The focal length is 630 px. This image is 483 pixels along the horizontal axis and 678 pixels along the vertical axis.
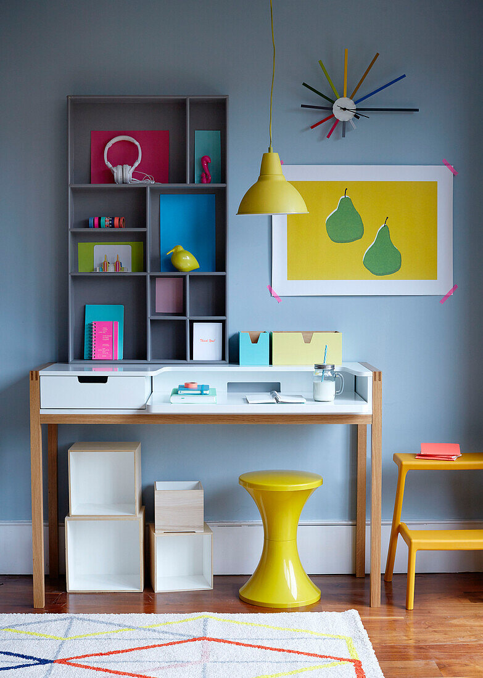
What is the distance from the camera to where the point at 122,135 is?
9.86ft

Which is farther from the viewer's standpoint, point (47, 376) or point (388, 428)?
point (388, 428)

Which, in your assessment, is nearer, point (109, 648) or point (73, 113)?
point (109, 648)

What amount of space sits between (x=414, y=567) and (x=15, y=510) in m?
1.88

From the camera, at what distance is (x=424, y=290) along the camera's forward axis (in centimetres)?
307

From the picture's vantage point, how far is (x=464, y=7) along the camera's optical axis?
3.01 meters

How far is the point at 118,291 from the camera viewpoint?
10.1 feet

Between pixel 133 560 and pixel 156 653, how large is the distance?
720 mm

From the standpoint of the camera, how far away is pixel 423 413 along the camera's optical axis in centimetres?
311

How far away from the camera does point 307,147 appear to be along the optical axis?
3.03 meters

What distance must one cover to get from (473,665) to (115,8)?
10.4 feet

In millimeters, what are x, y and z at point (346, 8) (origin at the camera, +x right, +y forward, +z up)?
(498, 3006, 1568)

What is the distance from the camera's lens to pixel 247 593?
2.72 metres

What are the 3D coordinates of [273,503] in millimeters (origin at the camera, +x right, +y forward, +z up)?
(135, 2672, -696)

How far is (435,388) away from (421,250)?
0.67 m

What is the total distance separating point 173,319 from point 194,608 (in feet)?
4.18

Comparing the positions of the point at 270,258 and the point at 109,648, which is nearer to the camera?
the point at 109,648

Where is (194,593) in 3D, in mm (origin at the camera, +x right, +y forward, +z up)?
(-208, 2803, -1126)

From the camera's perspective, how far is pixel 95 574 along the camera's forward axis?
295cm

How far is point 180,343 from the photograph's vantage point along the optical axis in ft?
10.1

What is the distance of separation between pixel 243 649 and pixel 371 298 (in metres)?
1.67
